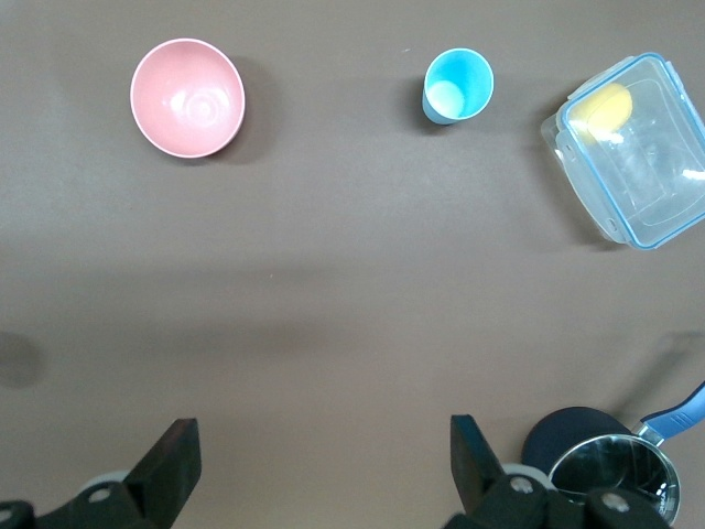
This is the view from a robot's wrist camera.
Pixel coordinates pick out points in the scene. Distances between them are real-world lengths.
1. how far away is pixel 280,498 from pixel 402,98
58.3 cm.
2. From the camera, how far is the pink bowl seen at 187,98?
52.6 cm.
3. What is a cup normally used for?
A cup is normally used for holding beverages to drink.
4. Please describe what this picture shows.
The picture shows a pink bowl, a light blue cup, a clear lidded container with a yellow item inside, and a pot with a blue handle on a plain grey-brown surface, with dark gripper fingers at the bottom edge.
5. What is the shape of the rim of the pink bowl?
Round
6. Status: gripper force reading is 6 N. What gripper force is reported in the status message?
The reported gripper force is 6 N.
